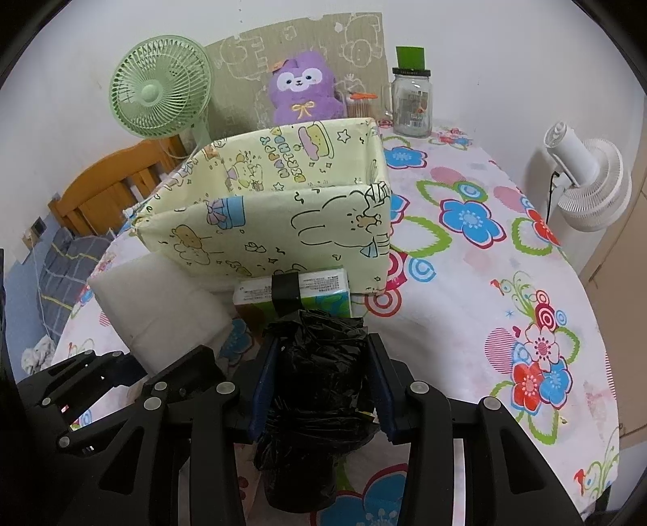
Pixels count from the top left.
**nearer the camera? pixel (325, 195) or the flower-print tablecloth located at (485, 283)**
pixel (325, 195)

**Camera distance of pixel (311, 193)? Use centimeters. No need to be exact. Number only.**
13

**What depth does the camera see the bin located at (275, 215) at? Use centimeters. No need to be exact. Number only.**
14

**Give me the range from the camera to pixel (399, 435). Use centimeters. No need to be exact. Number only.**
6

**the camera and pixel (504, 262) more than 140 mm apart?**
Yes.

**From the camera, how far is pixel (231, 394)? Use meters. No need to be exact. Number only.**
0.07

